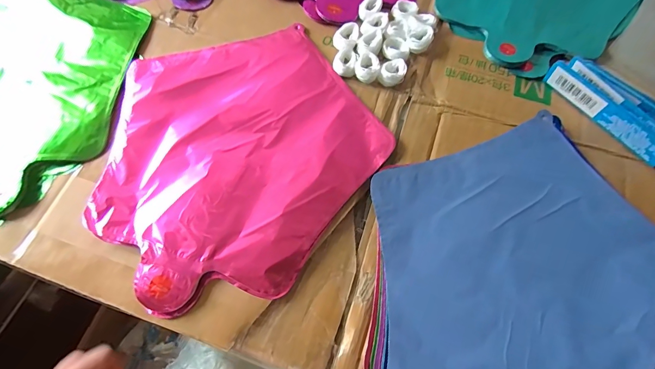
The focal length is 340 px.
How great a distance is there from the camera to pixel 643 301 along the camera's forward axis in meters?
0.244

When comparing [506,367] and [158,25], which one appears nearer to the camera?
[506,367]

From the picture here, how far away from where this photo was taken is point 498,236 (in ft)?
0.869

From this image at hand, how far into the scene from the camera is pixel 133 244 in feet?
0.829

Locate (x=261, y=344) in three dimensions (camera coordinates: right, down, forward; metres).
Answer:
(-0.046, 0.111, 0.237)

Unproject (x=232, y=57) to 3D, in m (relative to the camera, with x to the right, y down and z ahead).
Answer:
(-0.091, -0.120, 0.325)

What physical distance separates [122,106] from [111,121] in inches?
0.66

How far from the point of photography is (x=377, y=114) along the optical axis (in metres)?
0.308

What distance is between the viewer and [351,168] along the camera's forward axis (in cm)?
28.1

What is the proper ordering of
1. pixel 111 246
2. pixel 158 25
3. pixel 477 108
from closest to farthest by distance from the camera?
pixel 111 246 → pixel 477 108 → pixel 158 25

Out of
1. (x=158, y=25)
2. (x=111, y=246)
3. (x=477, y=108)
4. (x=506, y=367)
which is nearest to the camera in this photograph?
(x=506, y=367)

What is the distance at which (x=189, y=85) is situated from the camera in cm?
31.2

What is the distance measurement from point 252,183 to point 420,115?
0.159 metres

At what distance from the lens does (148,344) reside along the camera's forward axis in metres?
0.682

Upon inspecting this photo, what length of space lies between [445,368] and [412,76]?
243mm

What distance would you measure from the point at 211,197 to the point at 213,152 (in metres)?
0.041

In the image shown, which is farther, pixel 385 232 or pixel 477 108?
pixel 477 108

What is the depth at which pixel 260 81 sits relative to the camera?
314mm

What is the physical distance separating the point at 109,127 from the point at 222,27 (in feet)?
0.481

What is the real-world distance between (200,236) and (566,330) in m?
0.270

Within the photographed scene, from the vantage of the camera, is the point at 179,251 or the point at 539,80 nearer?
the point at 179,251

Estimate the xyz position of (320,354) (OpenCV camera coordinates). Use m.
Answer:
(-0.005, 0.119, 0.239)

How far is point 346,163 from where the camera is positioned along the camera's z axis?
0.283 meters
